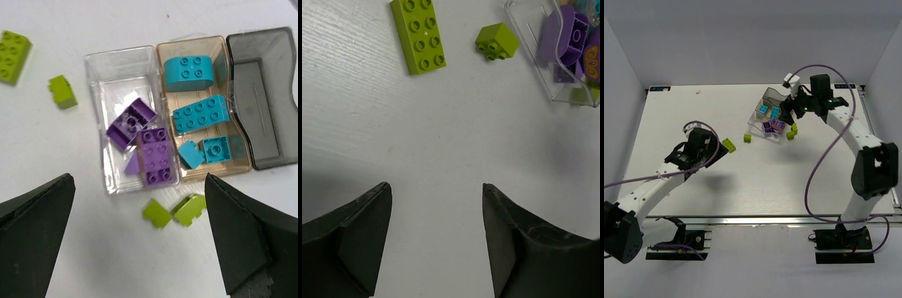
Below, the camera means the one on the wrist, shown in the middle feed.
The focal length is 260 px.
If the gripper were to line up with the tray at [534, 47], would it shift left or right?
right
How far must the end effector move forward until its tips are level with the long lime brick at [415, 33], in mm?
146 mm
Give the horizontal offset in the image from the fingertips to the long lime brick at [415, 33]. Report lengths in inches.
left by 0.8 in
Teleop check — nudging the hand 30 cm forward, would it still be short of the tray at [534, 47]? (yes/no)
no
